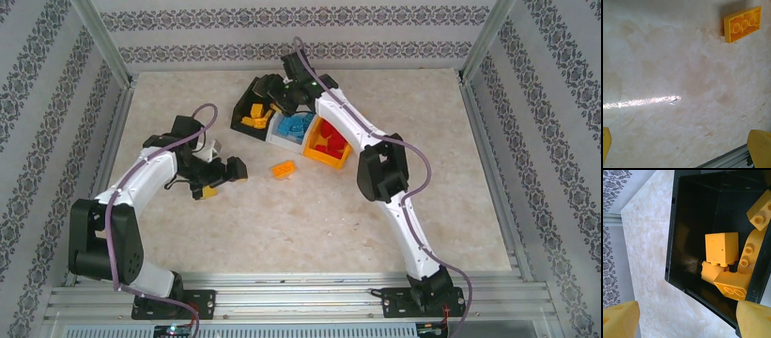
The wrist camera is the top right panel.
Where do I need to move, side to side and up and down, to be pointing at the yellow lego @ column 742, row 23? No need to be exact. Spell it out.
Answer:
right: nine centimetres, up: seven centimetres
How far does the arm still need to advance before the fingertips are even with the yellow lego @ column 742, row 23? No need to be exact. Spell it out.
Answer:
fourteen centimetres
